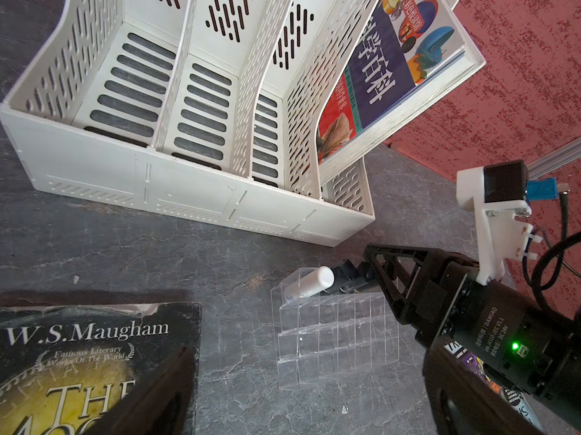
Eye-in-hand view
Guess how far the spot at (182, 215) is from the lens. 27.6 centimeters
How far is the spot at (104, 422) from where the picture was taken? 6.5 centimeters
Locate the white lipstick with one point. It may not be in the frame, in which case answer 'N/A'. (313, 281)
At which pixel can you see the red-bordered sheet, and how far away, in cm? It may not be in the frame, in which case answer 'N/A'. N/A
